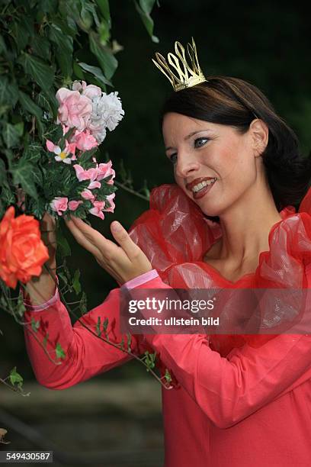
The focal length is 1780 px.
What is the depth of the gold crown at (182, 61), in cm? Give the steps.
Opposite edges: (175, 41), (189, 88)
Physical size ≈ 8.4 cm
Apparent size = √((189 − 175)² + (88 − 41)²) = 49 px
Depth = focal length × physical size / apparent size = 1780 × 8.4 / 49 = 305.1 cm
